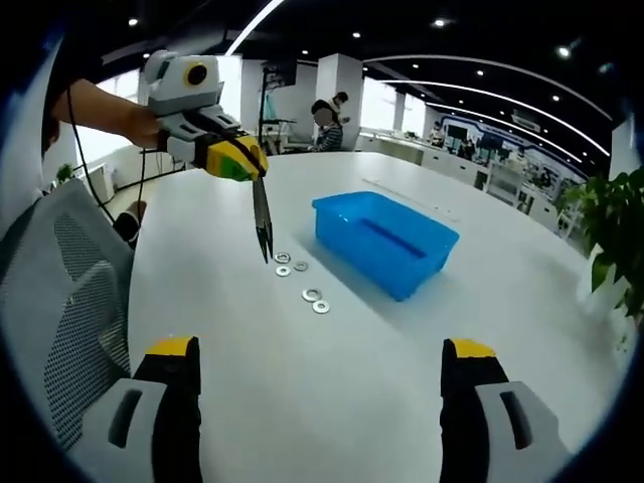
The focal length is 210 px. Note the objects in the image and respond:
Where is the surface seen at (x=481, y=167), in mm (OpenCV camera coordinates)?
(1830, -903, 1833)

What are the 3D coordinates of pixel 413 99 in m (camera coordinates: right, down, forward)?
(2.747, -4.486, 4.942)

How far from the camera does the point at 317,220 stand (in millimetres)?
280

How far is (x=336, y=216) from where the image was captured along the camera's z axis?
24.6 cm

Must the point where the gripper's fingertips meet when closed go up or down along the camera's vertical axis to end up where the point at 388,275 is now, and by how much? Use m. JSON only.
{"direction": "up", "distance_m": 0.032}

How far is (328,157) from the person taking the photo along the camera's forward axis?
0.865 meters

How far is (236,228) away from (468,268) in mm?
354

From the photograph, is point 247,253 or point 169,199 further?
point 169,199

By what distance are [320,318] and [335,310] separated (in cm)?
1.7

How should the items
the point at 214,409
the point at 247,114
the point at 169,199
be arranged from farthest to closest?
1. the point at 247,114
2. the point at 169,199
3. the point at 214,409

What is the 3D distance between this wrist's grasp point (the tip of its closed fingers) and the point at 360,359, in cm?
4.5

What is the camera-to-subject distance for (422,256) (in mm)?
273

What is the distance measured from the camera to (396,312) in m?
0.193

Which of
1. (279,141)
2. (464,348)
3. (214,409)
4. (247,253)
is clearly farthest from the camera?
(279,141)

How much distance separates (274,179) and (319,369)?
0.487m

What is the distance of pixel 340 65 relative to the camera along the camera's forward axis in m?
3.113

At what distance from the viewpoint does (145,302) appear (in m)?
0.163

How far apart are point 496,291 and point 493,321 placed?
0.216 feet

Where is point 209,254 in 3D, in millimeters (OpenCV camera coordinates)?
(-146, 11, 247)

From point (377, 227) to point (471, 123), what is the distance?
7.288 metres

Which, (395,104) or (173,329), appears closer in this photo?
(173,329)

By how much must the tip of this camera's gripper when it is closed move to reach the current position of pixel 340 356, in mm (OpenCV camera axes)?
(10, 26, 26)

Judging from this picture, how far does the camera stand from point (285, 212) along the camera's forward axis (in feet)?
1.182

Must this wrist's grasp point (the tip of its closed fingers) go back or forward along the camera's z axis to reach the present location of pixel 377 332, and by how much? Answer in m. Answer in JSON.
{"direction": "forward", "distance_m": 0.048}

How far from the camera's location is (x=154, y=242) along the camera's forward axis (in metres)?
0.256

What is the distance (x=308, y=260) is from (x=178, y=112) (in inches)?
8.98
